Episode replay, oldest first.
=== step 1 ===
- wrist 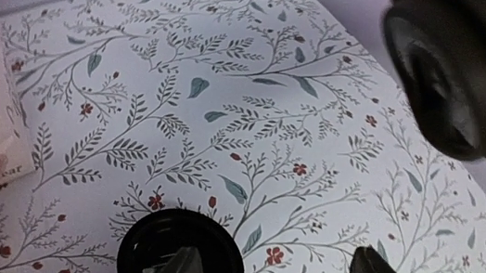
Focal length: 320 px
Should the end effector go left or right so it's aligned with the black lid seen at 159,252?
left
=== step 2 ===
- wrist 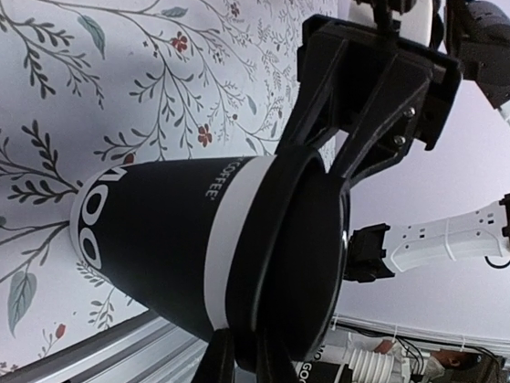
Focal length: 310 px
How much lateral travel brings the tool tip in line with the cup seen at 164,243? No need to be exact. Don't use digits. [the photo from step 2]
left by three centimetres
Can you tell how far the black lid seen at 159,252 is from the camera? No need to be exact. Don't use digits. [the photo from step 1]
twenty centimetres
